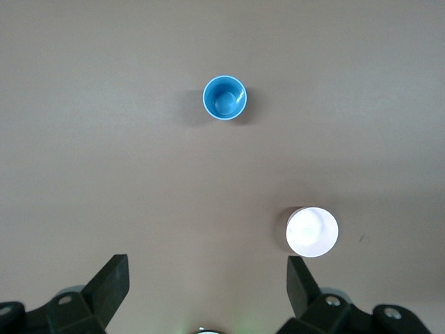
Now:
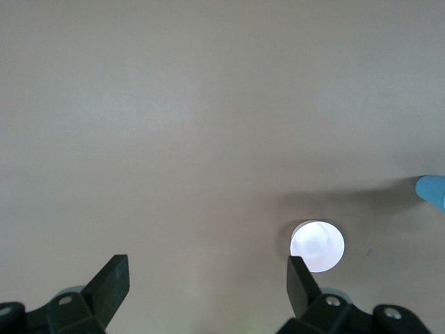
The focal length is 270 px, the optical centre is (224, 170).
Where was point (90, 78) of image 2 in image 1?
[90, 66]
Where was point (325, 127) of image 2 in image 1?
[320, 116]
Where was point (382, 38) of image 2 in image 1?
[375, 31]
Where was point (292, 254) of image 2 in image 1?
[288, 240]
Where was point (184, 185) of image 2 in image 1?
[183, 172]
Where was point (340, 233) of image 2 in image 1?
[334, 219]
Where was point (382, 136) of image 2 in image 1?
[374, 125]
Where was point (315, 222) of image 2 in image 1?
[310, 208]
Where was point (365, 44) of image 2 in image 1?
[358, 36]
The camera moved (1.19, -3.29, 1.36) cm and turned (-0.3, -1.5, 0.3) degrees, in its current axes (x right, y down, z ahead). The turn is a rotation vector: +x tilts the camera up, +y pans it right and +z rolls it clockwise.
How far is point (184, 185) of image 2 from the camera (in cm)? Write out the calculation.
In image 1: (183, 172)
Lens distortion: small
Corrected for the turn = (183, 172) rotated by (0.3, 1.5, -0.3) degrees = (190, 171)
Shift in y = 171 − 185 = -14 px
Pixels from centre = 171 − 170 = 1 px
Depth = (focal length × move down − pixels from centre × move ahead) ÷ shift = (270 × (-3.29) − 1 × 1.36) ÷ (-14) = (-888.3 − 1.36) ÷ (-14) = -889.66 ÷ (-14) = 63.5 cm
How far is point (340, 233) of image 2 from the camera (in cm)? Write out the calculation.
In image 1: (334, 219)
Lens distortion: small
Corrected for the turn = (334, 219) rotated by (0.3, 1.5, -0.3) degrees = (342, 217)
Shift in y = 217 − 233 = -16 px
Pixels from centre = 217 − 170 = 47 px
Depth = (focal length × move down − pixels from centre × move ahead) ÷ shift = (270 × (-3.29) − 47 × 1.36) ÷ (-16) = (-888.3 − 63.92) ÷ (-16) = -952.22 ÷ (-16) = 59.5 cm
